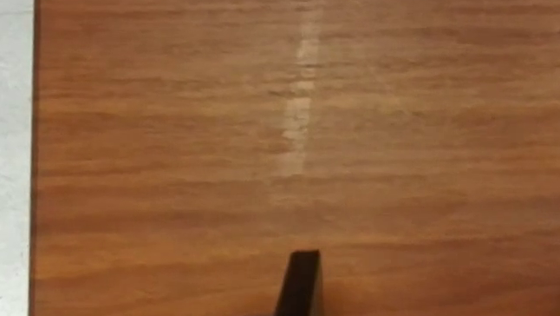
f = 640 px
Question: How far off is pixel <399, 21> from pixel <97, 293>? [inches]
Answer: 4.7

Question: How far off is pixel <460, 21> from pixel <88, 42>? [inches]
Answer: 4.4

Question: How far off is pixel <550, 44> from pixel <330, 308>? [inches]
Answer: 4.0

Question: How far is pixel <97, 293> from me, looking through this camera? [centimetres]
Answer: 19.3

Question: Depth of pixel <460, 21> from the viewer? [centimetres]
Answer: 18.8

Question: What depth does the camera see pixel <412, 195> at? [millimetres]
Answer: 183

